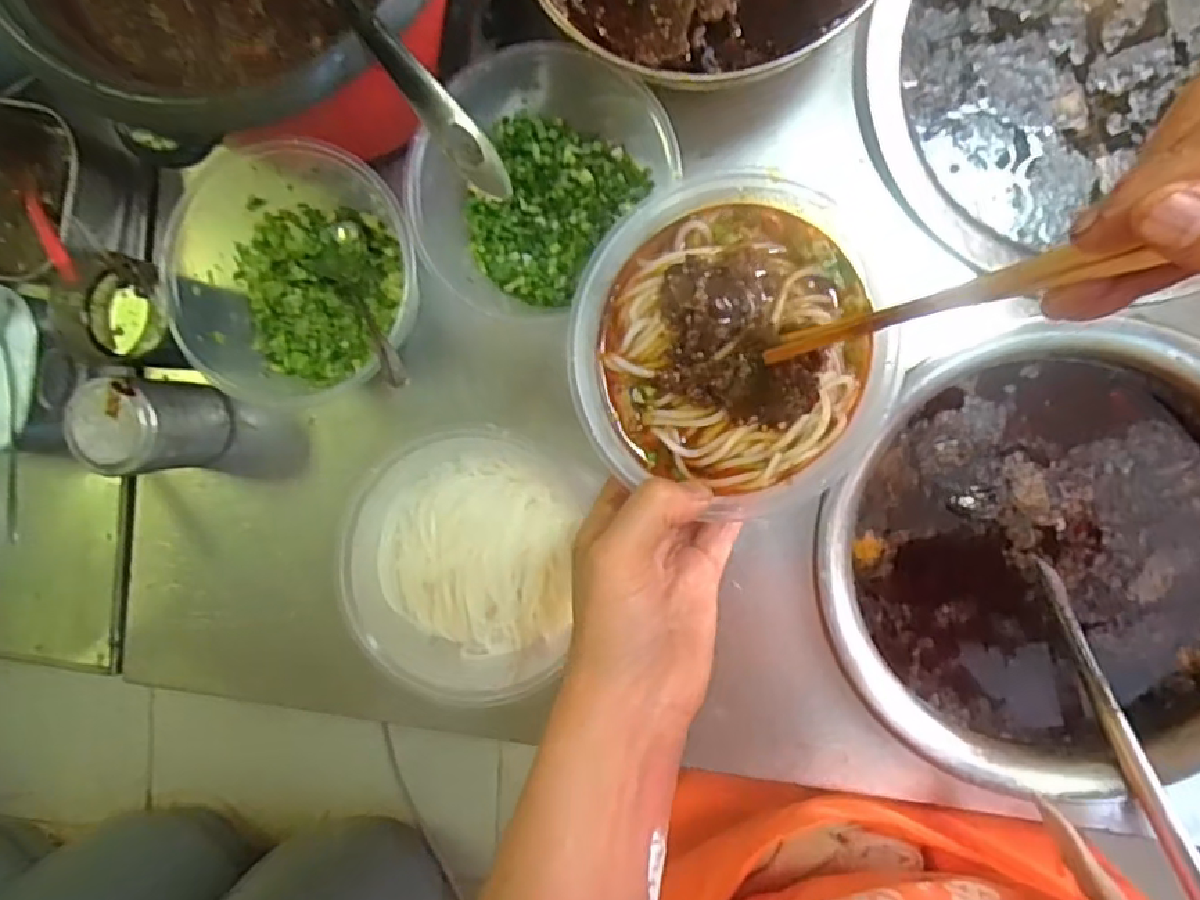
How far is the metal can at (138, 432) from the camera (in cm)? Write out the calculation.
Edges: (61, 422), (234, 431)
True size ≈ 10.3 cm
Apparent size = √((234 − 61)² + (431 − 422)²) = 173 px
Focal length ≈ 790 px
Depth = focal length × true size ÷ apparent size = 790 × 10.3 ÷ 173 = 47.0 cm
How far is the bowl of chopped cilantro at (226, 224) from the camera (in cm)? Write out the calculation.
Edges: (288, 139), (288, 406)
True size ≈ 15.5 cm
Apparent size = 406 − 139 = 267 px
Depth = focal length × true size ÷ apparent size = 790 × 15.5 ÷ 267 = 45.9 cm
